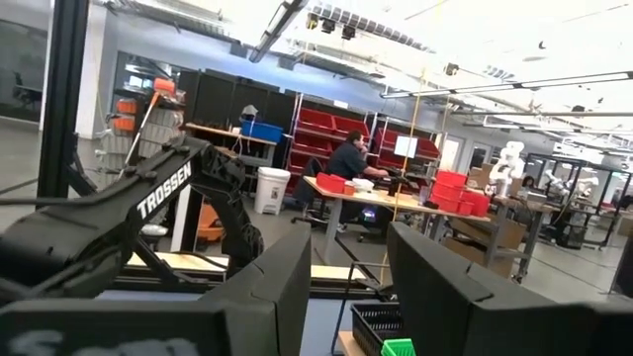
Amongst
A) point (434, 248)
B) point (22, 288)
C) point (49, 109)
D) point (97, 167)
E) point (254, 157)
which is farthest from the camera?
point (254, 157)

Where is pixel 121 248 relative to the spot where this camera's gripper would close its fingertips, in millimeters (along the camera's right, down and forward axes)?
(-177, 39, 159)

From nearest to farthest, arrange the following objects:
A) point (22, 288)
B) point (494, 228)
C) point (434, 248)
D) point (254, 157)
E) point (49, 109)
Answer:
point (434, 248) → point (22, 288) → point (49, 109) → point (494, 228) → point (254, 157)

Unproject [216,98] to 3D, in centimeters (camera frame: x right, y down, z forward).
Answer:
(-124.0, -99.5, 389.4)

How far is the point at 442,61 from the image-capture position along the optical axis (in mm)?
4547

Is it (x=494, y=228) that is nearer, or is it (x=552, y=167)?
(x=494, y=228)

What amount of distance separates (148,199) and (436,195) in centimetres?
285.7

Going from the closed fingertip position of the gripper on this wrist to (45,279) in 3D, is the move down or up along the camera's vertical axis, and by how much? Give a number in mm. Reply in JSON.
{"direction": "down", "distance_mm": 50}

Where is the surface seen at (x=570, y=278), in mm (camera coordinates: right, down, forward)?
(2974, 1159, 3739)

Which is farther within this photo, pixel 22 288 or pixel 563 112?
pixel 563 112

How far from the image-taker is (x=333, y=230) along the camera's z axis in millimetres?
2917

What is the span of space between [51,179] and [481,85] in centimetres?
511.7

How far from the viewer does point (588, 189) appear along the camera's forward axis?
176.69 inches

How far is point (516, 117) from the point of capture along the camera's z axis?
4702mm

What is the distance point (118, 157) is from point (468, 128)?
179.61 inches

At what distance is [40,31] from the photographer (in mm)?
3992

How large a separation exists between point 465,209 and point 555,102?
2.984 meters

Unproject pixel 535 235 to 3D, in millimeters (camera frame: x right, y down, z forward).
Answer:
(2291, 587, 3344)

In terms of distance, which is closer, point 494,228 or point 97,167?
point 97,167

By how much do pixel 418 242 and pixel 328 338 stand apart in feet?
1.952

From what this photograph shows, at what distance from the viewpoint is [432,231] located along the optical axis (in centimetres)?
327.7

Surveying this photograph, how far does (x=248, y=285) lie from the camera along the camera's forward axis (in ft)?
0.206

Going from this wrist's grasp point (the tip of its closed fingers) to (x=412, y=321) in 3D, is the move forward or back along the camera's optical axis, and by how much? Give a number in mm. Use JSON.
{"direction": "back", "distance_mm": 25}

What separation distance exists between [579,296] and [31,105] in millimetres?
6809

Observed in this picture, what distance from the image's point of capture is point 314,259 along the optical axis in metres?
2.975

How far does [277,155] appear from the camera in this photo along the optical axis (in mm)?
4225

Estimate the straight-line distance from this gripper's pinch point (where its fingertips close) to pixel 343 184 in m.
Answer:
2.494
